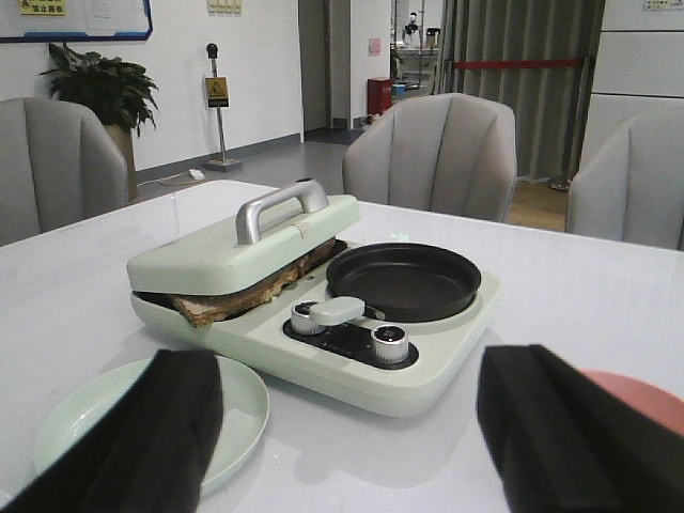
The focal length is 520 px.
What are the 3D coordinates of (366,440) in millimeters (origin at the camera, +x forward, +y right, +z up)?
(438, 22, -163)

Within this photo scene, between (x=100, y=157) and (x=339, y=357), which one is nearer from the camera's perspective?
(x=339, y=357)

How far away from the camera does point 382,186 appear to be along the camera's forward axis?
149.4cm

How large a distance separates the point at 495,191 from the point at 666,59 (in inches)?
83.43

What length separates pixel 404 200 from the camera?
4.930 feet

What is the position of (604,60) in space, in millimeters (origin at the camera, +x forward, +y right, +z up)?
(2892, 1443, 1001)

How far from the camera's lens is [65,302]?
0.679 m

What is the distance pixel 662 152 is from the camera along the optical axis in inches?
46.18

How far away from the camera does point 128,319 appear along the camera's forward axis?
0.639m

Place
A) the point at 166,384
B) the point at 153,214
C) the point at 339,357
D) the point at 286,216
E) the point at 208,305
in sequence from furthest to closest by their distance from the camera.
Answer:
the point at 153,214
the point at 286,216
the point at 208,305
the point at 339,357
the point at 166,384

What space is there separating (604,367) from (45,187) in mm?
1439

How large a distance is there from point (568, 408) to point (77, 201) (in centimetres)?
162.0

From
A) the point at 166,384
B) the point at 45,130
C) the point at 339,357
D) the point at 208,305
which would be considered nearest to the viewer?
the point at 166,384

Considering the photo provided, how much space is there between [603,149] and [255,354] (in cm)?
102.1

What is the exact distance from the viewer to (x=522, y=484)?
3.13 inches

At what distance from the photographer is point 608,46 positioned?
112.66 inches

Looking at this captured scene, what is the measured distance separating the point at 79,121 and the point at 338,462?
4.314 ft

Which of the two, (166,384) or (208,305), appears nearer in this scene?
(166,384)

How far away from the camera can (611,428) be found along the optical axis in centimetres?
7.2

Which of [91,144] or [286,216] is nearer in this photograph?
[286,216]

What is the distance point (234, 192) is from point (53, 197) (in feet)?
2.136

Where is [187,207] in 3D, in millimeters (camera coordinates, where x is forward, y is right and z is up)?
(1046, -301, 72)

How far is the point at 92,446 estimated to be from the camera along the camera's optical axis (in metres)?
0.074
